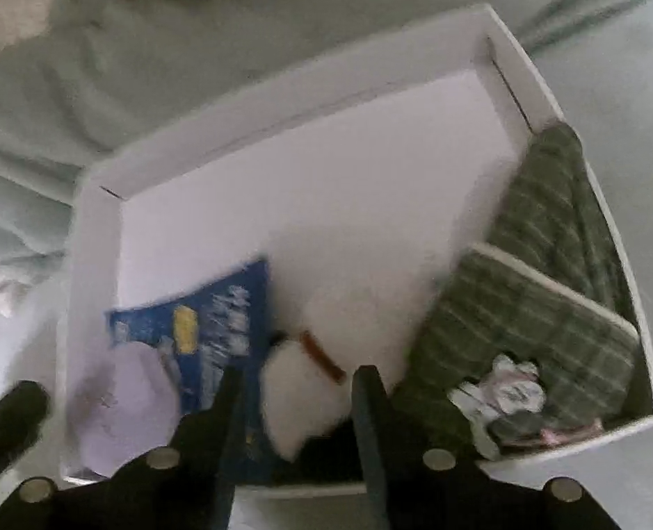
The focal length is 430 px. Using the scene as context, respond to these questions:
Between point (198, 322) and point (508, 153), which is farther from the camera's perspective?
point (198, 322)

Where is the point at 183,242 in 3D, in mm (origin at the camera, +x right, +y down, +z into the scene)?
(-83, -13, 242)

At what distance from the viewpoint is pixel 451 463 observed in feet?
0.253

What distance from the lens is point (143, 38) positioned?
0.214 metres

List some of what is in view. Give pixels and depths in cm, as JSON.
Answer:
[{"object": "white plush", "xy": [309, 363], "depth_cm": 14.9}, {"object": "green plaid pouch", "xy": [532, 328], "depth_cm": 11.3}, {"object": "white tray", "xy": [288, 106], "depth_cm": 22.7}, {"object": "blue packet", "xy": [212, 315], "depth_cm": 20.5}]

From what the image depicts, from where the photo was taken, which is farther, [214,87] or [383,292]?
[214,87]

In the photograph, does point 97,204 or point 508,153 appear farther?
point 97,204

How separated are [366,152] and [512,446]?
156 millimetres

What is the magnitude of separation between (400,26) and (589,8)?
130 mm

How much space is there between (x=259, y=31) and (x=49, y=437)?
30.6 cm

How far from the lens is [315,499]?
0.161m

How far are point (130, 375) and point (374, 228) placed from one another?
140 mm

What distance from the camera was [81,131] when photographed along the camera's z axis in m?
0.241

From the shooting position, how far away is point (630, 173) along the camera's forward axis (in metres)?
0.159

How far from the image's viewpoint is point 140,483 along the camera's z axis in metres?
0.068

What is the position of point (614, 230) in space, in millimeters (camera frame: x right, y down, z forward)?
(97, -12, 120)

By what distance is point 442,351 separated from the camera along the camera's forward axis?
5.10 inches

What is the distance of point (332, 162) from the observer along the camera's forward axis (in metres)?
0.221
